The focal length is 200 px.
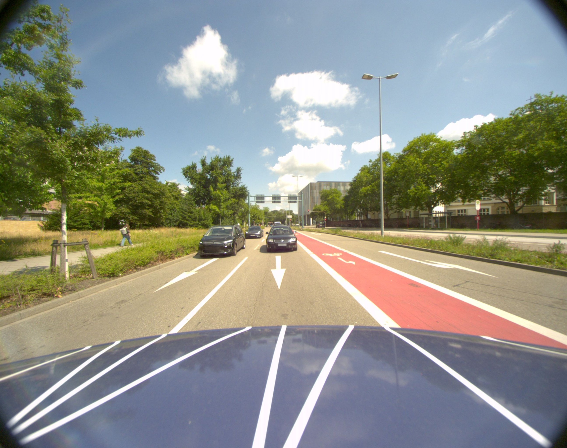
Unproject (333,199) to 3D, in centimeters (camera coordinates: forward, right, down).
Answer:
(7663, 1871, -1043)

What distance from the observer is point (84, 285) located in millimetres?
5504

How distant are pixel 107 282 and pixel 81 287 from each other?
549 millimetres

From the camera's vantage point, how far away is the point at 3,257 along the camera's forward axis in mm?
8587

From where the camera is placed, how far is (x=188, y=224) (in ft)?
123

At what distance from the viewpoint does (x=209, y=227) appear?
3977 cm

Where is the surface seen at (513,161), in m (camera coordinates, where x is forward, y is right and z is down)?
(31.37, 36.03, -10.25)

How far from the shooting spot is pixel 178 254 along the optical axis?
9657 millimetres

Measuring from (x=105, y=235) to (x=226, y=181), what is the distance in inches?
1217

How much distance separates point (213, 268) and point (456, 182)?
42.9 m

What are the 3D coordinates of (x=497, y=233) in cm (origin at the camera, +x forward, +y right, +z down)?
(1881, 2015, 74)

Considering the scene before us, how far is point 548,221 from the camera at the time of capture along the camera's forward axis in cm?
2608

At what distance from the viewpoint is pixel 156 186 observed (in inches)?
1003

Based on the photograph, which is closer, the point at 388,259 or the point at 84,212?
the point at 388,259

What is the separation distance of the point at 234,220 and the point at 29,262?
142 ft

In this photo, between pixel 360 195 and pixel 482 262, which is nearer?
pixel 482 262

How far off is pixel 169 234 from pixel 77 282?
16.9m

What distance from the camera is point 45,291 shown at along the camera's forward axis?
4265 mm

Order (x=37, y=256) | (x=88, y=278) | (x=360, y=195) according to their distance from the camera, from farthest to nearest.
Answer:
(x=360, y=195) → (x=37, y=256) → (x=88, y=278)

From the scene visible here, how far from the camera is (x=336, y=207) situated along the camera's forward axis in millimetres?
76964

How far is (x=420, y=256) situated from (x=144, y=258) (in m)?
11.2

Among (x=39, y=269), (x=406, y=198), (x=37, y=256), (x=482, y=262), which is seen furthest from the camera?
(x=406, y=198)

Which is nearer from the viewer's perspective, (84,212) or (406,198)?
(84,212)
